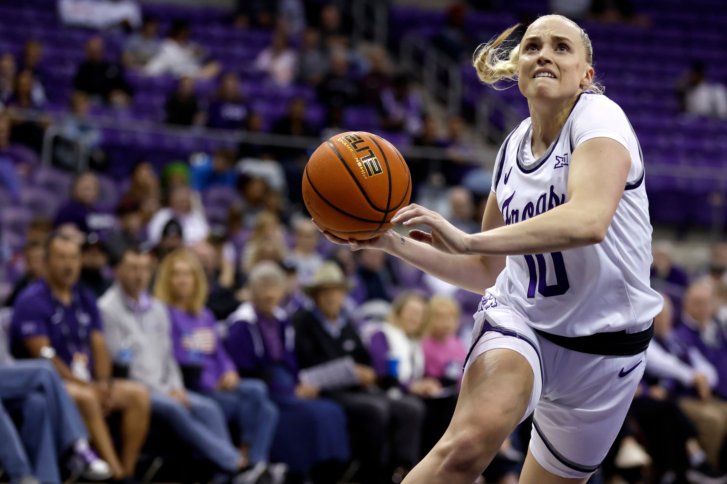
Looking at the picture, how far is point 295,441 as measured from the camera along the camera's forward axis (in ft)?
40.1

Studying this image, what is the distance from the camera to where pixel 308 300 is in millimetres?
14508

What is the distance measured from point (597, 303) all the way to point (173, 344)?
275 inches

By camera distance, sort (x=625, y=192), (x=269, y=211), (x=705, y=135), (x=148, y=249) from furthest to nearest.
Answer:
(x=705, y=135) → (x=269, y=211) → (x=148, y=249) → (x=625, y=192)

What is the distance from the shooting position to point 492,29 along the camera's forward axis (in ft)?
97.0

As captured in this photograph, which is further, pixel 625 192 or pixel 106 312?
pixel 106 312

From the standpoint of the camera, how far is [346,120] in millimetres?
22750

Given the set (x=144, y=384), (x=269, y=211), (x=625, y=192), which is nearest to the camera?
(x=625, y=192)

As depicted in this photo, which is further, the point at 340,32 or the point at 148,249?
the point at 340,32

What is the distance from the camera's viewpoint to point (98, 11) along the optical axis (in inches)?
963

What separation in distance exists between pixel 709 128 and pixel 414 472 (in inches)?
872

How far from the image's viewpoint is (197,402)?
1155 centimetres

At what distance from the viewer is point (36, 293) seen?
1070 centimetres

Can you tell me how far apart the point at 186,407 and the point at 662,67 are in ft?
63.8

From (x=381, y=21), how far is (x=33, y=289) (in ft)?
61.8

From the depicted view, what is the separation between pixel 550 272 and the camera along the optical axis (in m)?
5.50

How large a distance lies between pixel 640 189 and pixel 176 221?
983cm

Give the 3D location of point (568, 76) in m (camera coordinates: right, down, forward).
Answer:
(0.70, -0.56, 5.53)

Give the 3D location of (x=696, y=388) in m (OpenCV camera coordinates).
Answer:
(3.08, 1.36, 15.09)

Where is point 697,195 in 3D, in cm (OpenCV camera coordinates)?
(474, -66, 2309)

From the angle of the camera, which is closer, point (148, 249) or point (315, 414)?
point (315, 414)

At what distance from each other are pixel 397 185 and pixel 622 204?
37.3 inches

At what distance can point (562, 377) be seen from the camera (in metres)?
5.57
